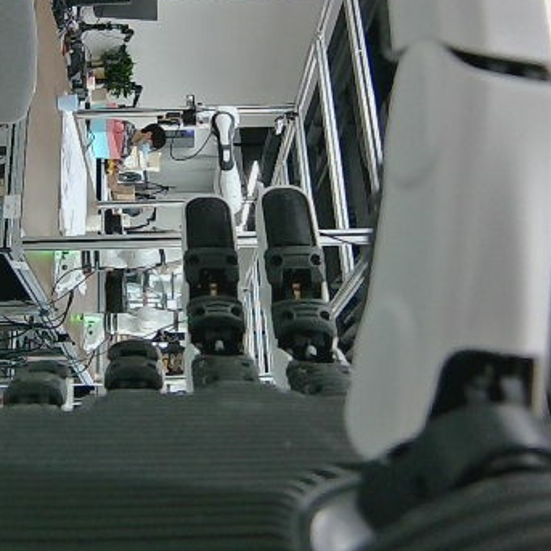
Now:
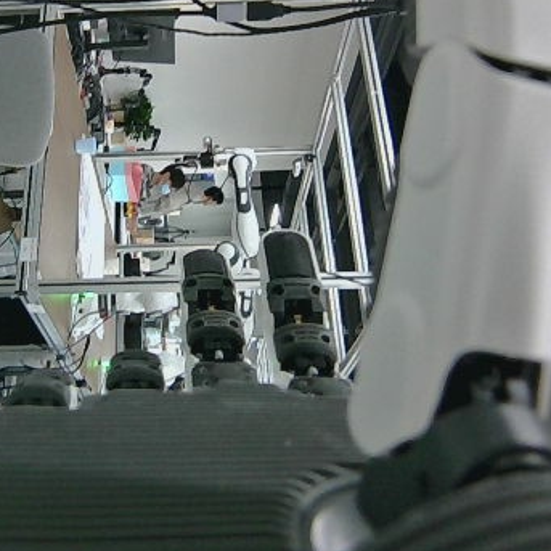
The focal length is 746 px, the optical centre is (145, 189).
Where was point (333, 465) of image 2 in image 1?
on the gripper
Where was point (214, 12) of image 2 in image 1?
out of view
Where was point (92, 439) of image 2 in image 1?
on the gripper
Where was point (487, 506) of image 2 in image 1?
on the gripper
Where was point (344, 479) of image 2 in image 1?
on the gripper
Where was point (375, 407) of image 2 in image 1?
on the gripper
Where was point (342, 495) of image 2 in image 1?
on the gripper
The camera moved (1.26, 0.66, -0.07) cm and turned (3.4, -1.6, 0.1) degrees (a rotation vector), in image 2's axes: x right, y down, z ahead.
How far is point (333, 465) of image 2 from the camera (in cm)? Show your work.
Match in image 1: it moves with the camera, so can't triangulate
Depth ≈ 10.9 cm
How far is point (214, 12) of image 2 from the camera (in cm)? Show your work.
Match in image 1: out of view, so can't triangulate
Depth ≈ 61.3 cm
